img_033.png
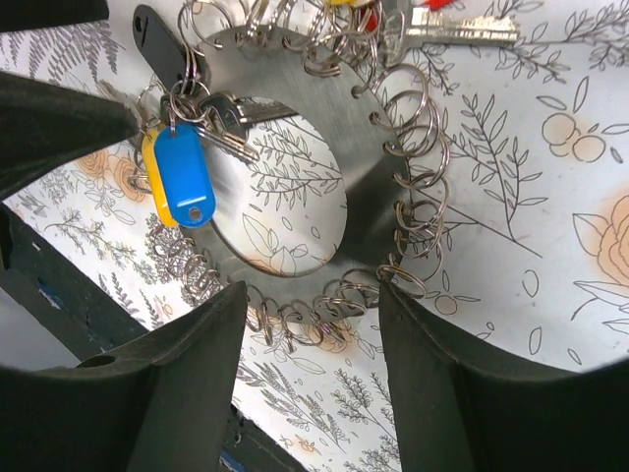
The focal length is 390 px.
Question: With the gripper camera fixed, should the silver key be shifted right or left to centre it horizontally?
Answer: left

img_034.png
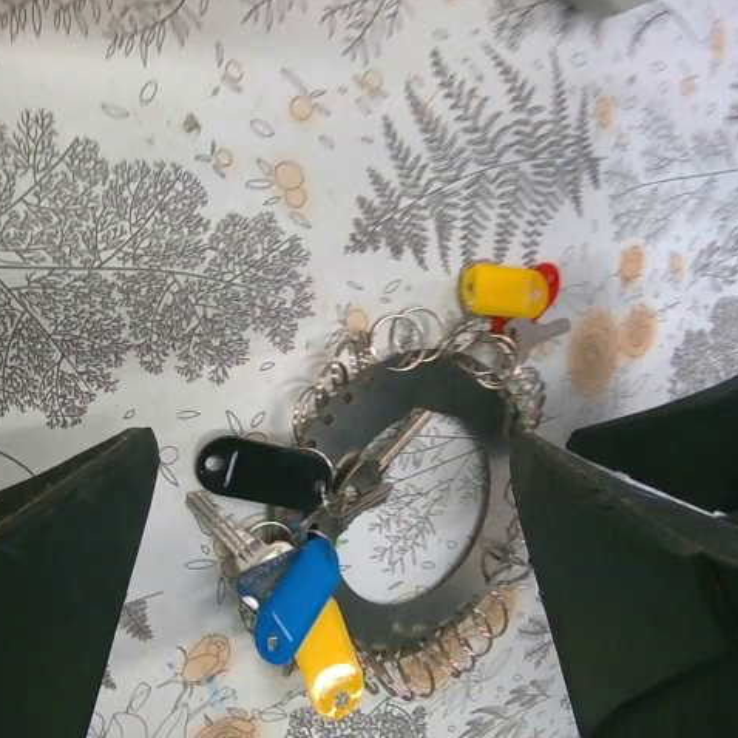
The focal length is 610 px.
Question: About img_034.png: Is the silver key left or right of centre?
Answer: left

